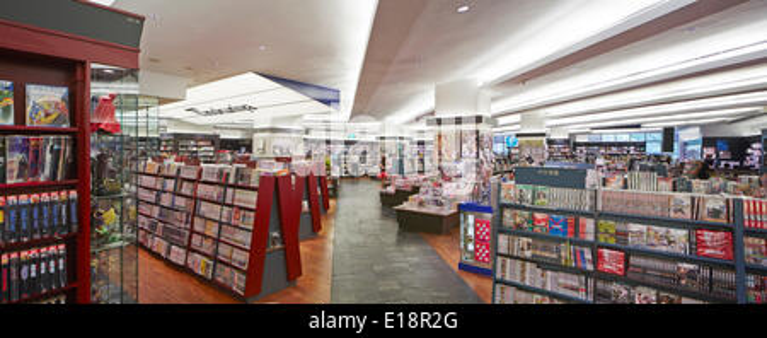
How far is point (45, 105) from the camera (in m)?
2.104
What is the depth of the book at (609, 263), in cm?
286.7
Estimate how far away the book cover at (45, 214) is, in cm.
206.6
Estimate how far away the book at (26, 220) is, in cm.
199.9
